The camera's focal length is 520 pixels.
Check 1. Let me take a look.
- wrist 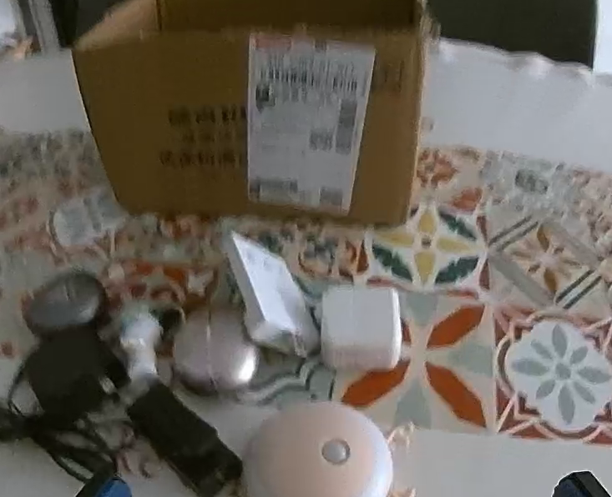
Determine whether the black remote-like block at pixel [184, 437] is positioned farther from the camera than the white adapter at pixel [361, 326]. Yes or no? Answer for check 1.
no
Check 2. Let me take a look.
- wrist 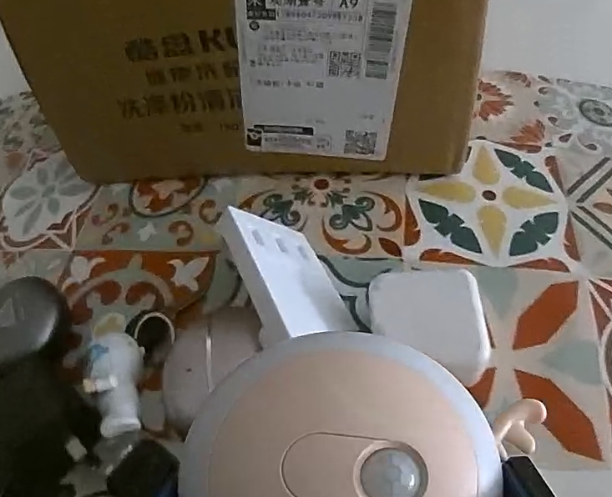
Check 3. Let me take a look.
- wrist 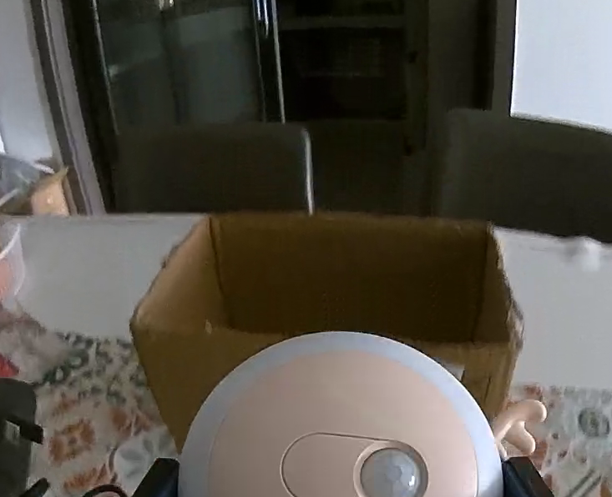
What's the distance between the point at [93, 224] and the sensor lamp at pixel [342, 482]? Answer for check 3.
approximately 826 millimeters
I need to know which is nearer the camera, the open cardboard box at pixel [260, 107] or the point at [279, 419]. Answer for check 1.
the point at [279, 419]
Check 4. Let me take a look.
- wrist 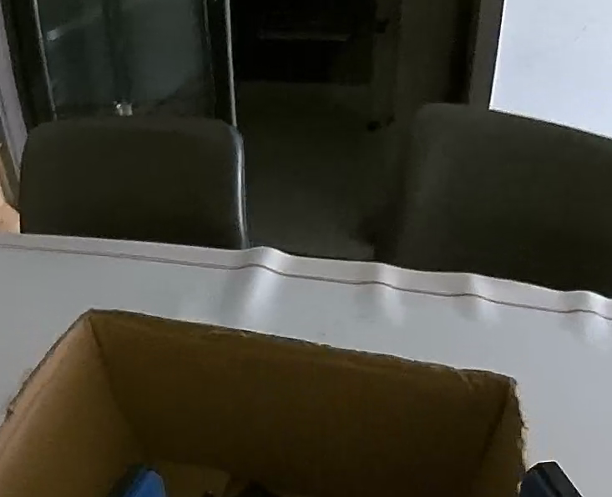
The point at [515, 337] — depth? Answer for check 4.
approximately 459 millimeters
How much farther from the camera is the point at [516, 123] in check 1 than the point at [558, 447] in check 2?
328 millimeters
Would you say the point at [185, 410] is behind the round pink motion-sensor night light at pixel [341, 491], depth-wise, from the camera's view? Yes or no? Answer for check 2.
yes
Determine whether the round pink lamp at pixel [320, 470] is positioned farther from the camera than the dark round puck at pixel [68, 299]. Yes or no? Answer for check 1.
no
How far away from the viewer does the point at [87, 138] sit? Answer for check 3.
approximately 1875 millimeters
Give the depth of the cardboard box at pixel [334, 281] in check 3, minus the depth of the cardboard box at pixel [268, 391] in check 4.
185 millimeters
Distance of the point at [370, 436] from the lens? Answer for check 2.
approximately 92 millimeters
